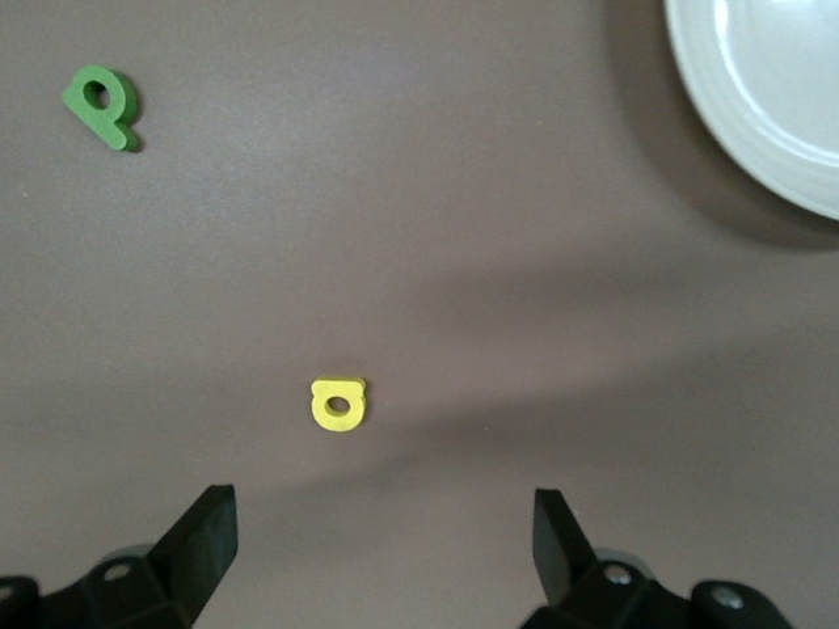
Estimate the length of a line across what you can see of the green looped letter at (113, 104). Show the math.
True size: about 2.6 cm
Edge pixels: (89, 128), (133, 85)
Size in the image = sqrt((133 - 89)^2 + (128 - 85)^2) = 62 px
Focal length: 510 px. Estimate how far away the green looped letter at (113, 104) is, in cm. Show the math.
Depth = focal length * true size / size in the image = 510 * 2.6 / 62 = 21.4 cm
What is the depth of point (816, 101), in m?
0.197
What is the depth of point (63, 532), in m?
0.266
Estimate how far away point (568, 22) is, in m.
0.203
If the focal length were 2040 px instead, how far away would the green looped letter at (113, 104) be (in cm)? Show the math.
Depth = focal length * true size / size in the image = 2040 * 2.6 / 62 = 85.5 cm
